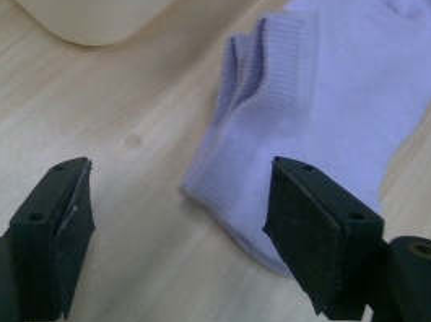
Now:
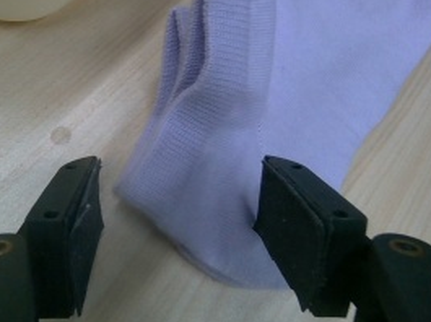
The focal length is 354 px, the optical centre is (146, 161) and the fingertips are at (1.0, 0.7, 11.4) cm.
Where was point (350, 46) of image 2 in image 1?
[380, 66]
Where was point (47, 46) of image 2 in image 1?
[120, 66]
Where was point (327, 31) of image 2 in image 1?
[360, 54]
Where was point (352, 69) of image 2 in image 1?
[383, 86]
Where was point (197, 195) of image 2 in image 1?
[253, 192]
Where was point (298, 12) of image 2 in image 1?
[333, 37]
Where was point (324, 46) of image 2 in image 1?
[356, 66]
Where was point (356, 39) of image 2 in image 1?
[386, 61]
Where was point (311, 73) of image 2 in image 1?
[347, 90]
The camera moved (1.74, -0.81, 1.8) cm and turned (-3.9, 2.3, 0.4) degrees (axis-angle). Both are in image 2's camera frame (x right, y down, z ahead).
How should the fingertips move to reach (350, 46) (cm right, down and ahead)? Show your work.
Same point in image 1: (380, 66)
Lens distortion: small
Without the rotation = (380, 66) rotated by (3.9, -2.3, -0.4) degrees = (364, 41)
Disparity in x = 364 - 350 = 14 px
Pixels from centre = 364 - 146 = 218 px
Depth = (focal length × move right - pixels from centre × move ahead) / disparity = (354 × 1.74 - 218 × 1.8) / 14 = (615.96 - 392.4) / 14 = 223.56 / 14 = 16.0 cm
Right of the camera = (x - centre x) × depth / focal length = (350 - 146) × 16.0 / 354 = 9.2 cm
Down from the camera = (y - centre y) × depth / focal length = (46 - 161) × 16.0 / 354 = -5.2 cm
Offset = (right, down, depth) - fingertips = (9.2, -5.2, 16.0) - (1.0, 0.7, 11.4) = (8.2, -5.9, 4.6) cm
Would the fingertips close on that exact spot? no
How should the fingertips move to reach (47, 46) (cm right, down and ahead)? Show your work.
Same point in image 1: (120, 66)
Lens distortion: small
Without the rotation = (120, 66) rotated by (3.9, -2.3, -0.4) degrees = (104, 39)
Disparity in x = 104 - 47 = 57 px
Pixels from centre = 104 - 146 = -42 px
Depth = (focal length × move right - pixels from centre × move ahead) / disparity = (354 × 1.74 - (-42) × 1.8) / 57 = (615.96 - (-75.6)) / 57 = 691.56 / 57 = 12.1 cm
Right of the camera = (x - centre x) × depth / focal length = (47 - 146) × 12.1 / 354 = -3.4 cm
Down from the camera = (y - centre y) × depth / focal length = (46 - 161) × 12.1 / 354 = -3.9 cm
Offset = (right, down, depth) - fingertips = (-3.4, -3.9, 12.1) - (1.0, 0.7, 11.4) = (-4.4, -4.6, 0.7) cm
Would the fingertips close on that exact spot? no
